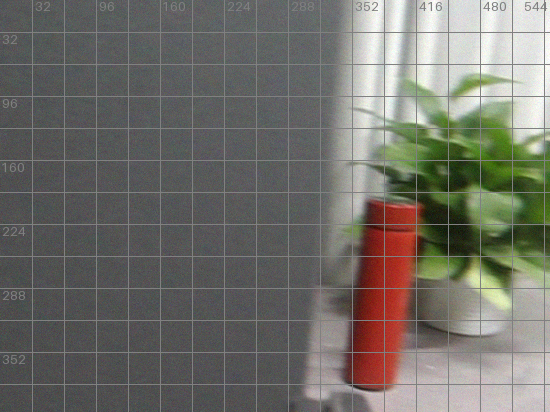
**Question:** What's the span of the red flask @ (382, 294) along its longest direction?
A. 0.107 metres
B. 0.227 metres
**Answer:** B.

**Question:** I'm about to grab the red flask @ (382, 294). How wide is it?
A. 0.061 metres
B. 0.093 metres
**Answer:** A.

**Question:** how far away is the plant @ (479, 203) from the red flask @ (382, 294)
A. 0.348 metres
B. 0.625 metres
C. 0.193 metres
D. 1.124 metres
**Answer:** C.

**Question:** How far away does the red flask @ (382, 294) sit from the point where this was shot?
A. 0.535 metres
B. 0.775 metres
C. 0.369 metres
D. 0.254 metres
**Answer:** B.

